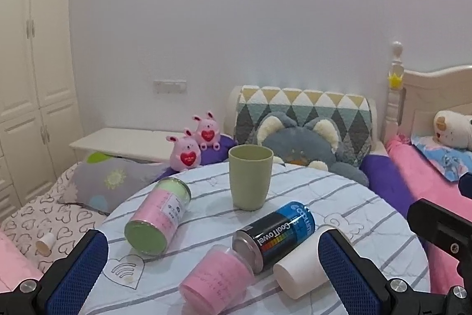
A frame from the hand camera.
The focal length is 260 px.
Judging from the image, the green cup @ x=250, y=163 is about 12 cm long.
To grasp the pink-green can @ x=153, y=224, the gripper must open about 6 cm.
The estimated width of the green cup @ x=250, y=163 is 7 cm.
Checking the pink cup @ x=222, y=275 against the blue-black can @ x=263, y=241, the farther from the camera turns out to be the blue-black can.
